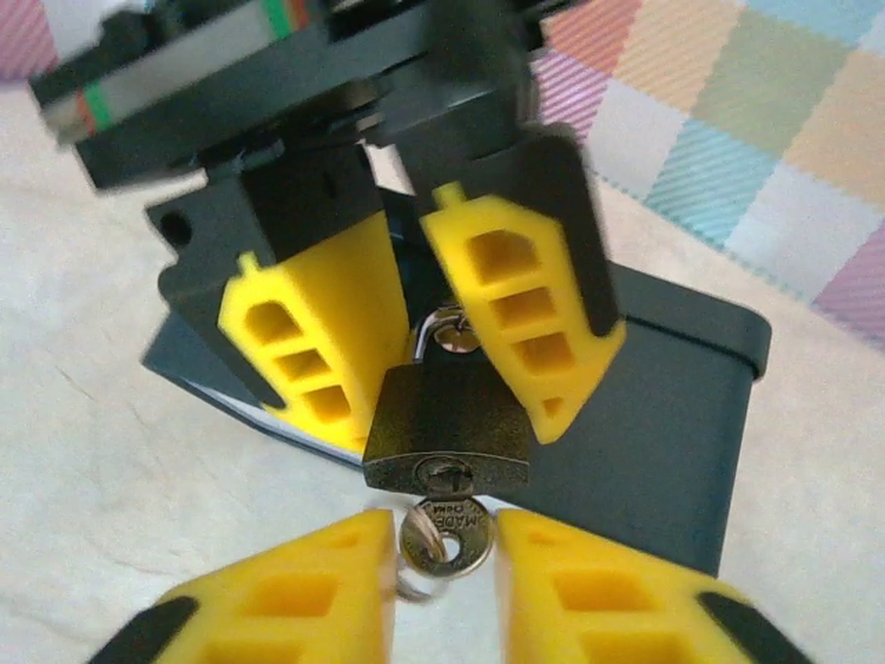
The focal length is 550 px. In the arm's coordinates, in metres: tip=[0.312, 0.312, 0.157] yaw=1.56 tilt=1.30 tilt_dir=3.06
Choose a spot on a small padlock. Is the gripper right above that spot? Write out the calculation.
Small padlock: at (450, 436)
Spot straight below the gripper: (435, 559)
Offset right in the image ≈ -0.001 m
Offset up in the image ≈ 0.015 m
Image right, in the arm's axes = (cos(yaw), sin(yaw)) = (cos(1.56), sin(1.56)) = (0.011, 1.000)
Image up, in the arm's axes = (-sin(yaw), cos(yaw)) = (-1.000, 0.011)
Move = offset right * image right + offset up * image up = -0.001 * (0.011, 1.000) + 0.015 * (-1.000, 0.011) = (-0.015, -0.001) m
Goal = tip + move = (0.312, 0.312) + (-0.015, -0.001) = (0.297, 0.311) m
Length of the move = sqrt((-0.015)^2 + (-0.001)^2) = 0.015 m
Lined up (within 0.02 m)? 0.015 < 0.02, so yes
